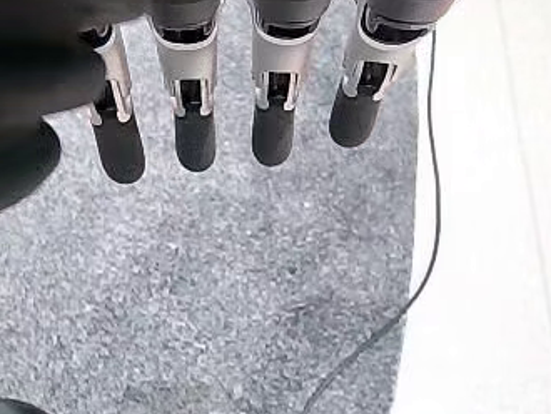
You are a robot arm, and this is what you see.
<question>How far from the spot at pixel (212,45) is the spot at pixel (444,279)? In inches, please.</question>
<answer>24.1 in</answer>
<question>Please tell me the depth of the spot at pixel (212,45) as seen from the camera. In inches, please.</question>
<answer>5.9 in</answer>
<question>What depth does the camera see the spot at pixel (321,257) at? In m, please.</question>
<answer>0.658 m</answer>
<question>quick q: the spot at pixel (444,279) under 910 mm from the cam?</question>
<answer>yes</answer>
